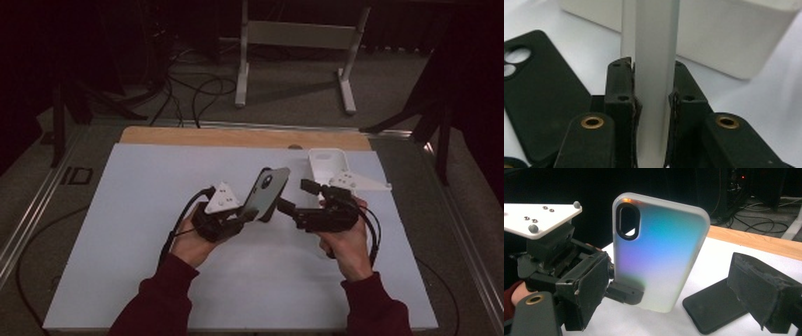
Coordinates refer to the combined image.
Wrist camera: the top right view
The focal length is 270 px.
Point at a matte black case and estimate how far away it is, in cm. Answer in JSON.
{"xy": [536, 90], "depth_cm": 26.7}
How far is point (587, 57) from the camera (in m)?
0.31
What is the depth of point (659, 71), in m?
0.07
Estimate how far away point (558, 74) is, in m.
0.28
